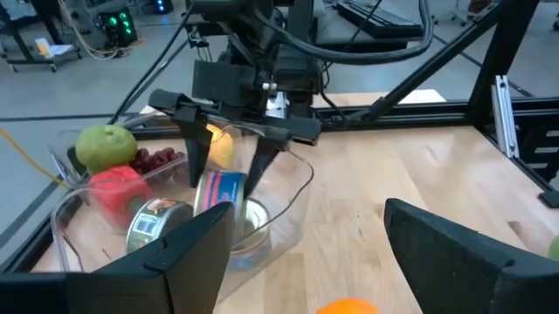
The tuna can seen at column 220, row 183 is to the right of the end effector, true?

no

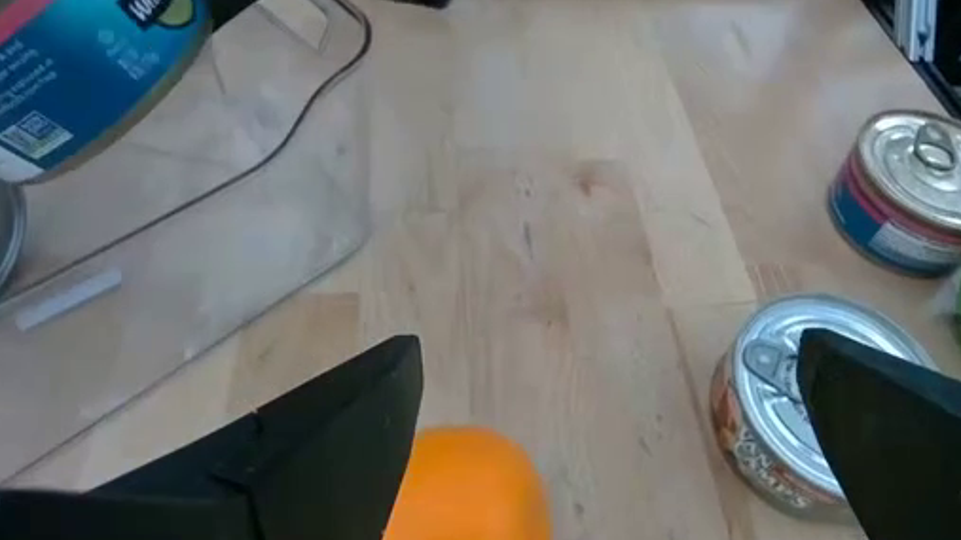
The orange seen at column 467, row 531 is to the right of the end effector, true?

no

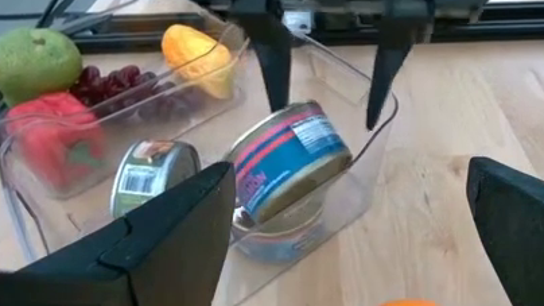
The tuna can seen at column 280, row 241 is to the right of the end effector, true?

no

